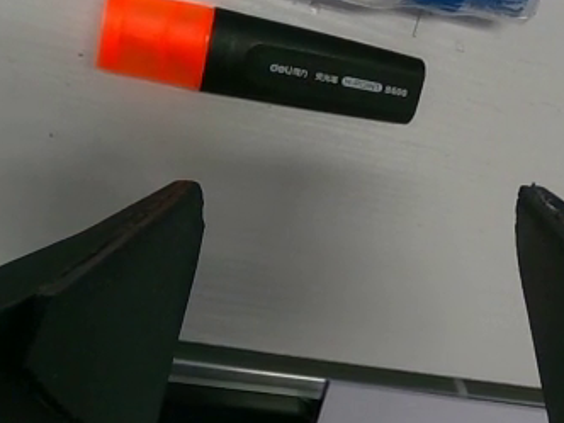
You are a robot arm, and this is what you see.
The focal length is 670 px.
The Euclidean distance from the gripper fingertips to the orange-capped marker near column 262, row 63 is 7.9 cm.
